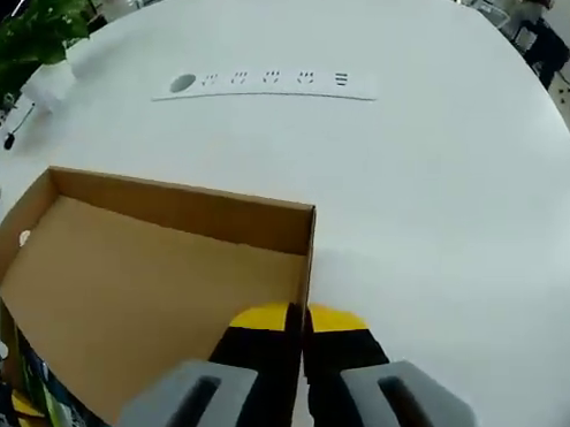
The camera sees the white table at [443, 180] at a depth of 192 millimeters.
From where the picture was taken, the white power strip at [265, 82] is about 260 millimeters away.
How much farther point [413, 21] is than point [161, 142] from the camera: 69 millimeters.
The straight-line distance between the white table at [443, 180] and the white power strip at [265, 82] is 226 millimeters.
